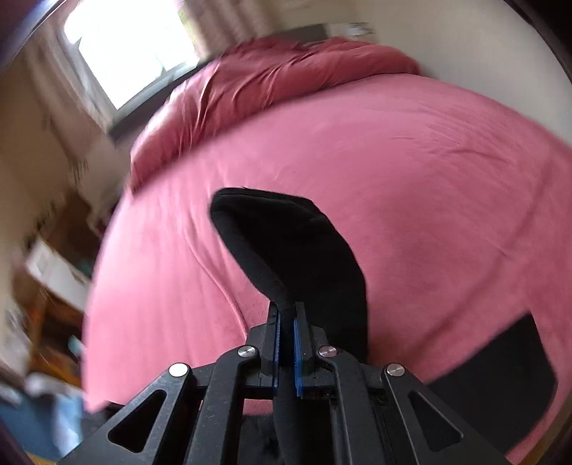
Can you tell me which is farther away, pixel [271, 81] or pixel [360, 175]?
pixel [271, 81]
Which one is less deep in the scene, pixel [291, 124] or pixel [255, 302]?
pixel [255, 302]
depth of pixel [402, 297]
Give it in m. A rough figure will do.
0.22 metres
